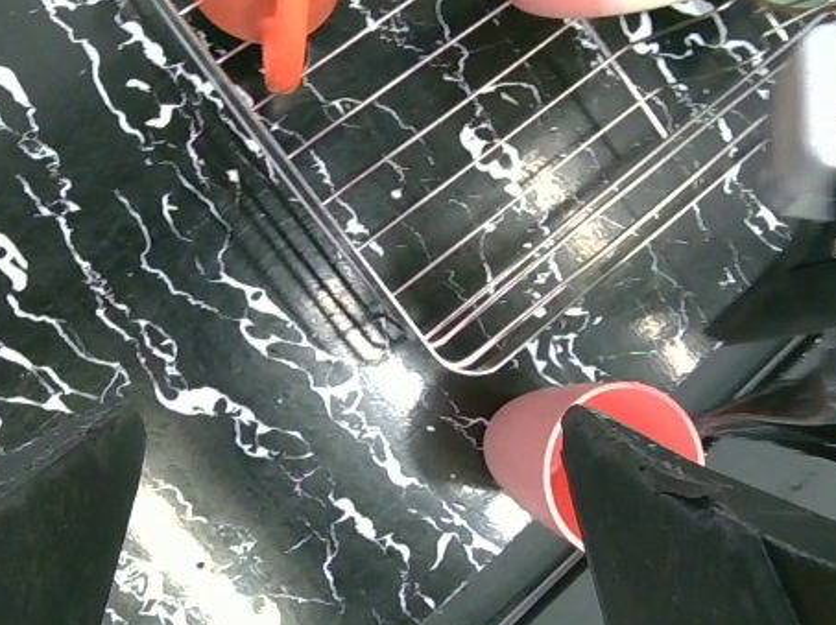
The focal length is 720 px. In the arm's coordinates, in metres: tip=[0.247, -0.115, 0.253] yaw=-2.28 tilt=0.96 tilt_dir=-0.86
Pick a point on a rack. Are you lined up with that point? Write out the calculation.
Rack: pixel (486, 155)
Spot straight below the gripper: (266, 397)
Offset right in the picture: about 0.123 m
Offset up in the picture: about 0.140 m
Picture right, in the arm's axes = (cos(yaw), sin(yaw)) = (cos(-2.28), sin(-2.28)) = (-0.651, -0.759)
Picture up, in the arm's axes = (-sin(yaw), cos(yaw)) = (0.759, -0.651)
Move = offset right * picture right + offset up * picture up = 0.123 * (-0.651, -0.759) + 0.140 * (0.759, -0.651) = (0.026, -0.184) m
New position = tip + move = (0.247, -0.115) + (0.026, -0.184) = (0.273, -0.299) m
Distance to move = sqrt(0.026^2 + (-0.184)^2) = 0.186 m
Lined up (within 0.02 m)? 0.186 >= 0.02, so no
